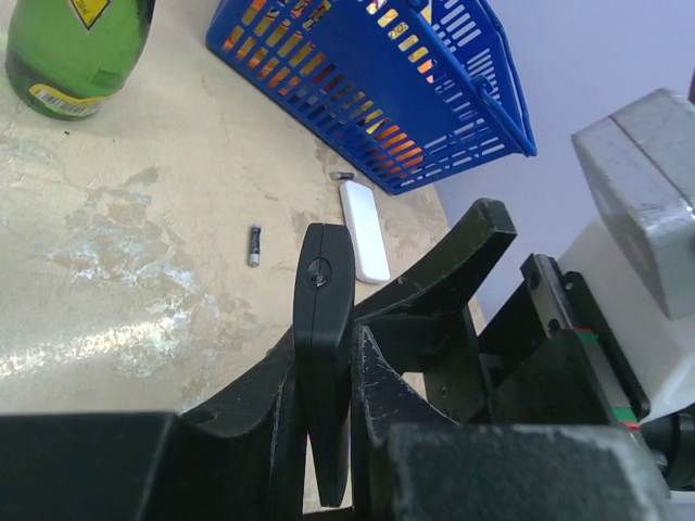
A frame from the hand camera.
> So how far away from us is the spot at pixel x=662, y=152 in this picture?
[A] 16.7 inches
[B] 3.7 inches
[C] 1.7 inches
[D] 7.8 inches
B
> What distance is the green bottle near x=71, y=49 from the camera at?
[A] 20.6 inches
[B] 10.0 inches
B
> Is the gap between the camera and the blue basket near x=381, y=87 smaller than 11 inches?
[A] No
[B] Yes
A
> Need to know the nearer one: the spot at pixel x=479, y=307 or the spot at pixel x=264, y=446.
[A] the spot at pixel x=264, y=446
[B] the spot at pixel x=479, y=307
A
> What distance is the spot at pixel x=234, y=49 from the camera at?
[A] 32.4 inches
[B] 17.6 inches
B
